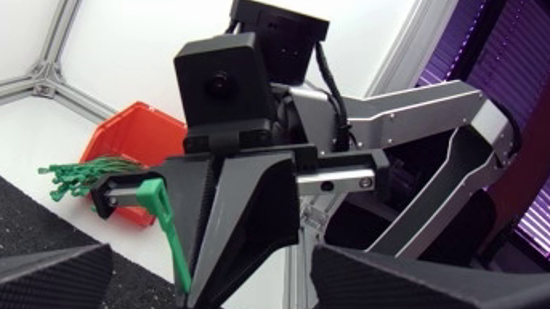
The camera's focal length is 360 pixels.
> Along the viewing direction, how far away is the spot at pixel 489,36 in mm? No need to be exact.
2227 millimeters
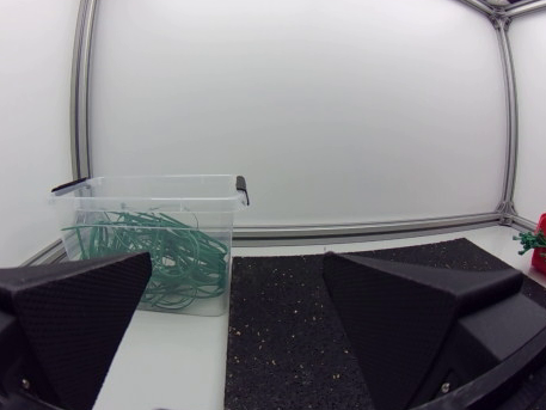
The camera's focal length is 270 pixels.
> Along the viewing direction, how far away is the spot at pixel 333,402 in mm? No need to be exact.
205 millimeters
